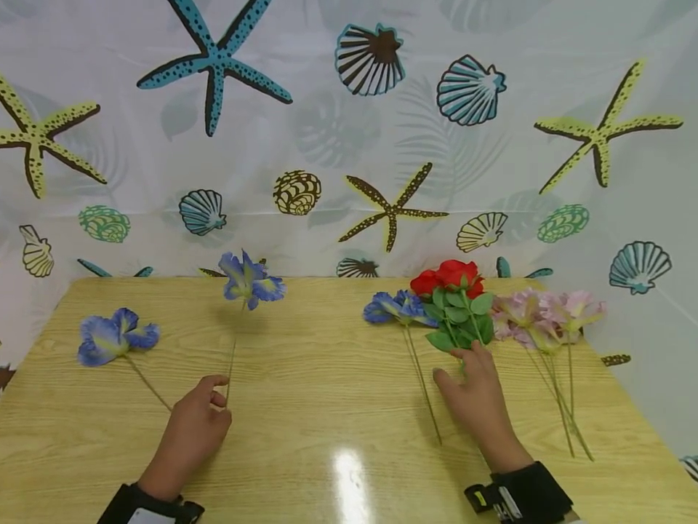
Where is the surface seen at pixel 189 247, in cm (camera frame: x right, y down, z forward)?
(-31.2, -3.3, 67.9)

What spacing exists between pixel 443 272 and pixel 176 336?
0.506 metres

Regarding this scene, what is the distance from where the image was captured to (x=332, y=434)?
529 mm

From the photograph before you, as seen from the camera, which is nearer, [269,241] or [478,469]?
[478,469]

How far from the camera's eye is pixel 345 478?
48.5 cm

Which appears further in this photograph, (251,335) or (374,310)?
(374,310)

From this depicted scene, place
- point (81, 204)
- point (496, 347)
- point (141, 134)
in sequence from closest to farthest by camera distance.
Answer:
point (141, 134) → point (81, 204) → point (496, 347)

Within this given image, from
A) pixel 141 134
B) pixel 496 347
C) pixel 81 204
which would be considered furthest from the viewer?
pixel 496 347

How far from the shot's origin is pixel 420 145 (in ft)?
1.905

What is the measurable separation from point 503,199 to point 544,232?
5.60 inches

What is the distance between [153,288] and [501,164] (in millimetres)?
679

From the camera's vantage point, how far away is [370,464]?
1.650ft

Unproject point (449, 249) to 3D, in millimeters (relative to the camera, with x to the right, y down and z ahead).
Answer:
(197, -27, 761)

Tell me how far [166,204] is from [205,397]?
14.68 inches

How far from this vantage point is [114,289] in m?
0.668

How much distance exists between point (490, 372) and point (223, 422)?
0.355m

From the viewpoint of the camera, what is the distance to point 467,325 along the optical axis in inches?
26.84

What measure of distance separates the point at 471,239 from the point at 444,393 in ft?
1.208

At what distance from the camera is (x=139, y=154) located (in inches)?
21.02

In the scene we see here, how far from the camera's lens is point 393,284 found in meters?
0.802

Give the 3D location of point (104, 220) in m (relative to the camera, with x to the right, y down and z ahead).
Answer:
(-0.434, -0.082, 0.599)

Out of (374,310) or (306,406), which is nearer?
(306,406)

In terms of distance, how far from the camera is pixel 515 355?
68.2cm
